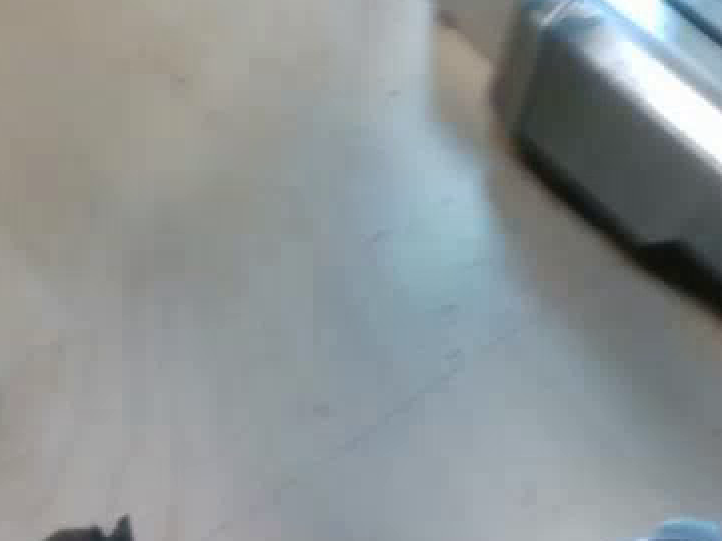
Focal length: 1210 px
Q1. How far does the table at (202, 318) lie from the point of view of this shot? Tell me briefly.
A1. Depth: 34.3 centimeters.

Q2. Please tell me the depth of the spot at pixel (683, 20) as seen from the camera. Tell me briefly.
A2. Roughly 32.9 centimeters from the viewpoint.

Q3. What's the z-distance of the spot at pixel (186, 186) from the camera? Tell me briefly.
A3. 37.6 centimeters from the camera.

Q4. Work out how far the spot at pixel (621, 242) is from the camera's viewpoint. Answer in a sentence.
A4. I'd estimate 35.4 centimeters.

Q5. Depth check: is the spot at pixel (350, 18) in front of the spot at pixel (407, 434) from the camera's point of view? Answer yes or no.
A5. no

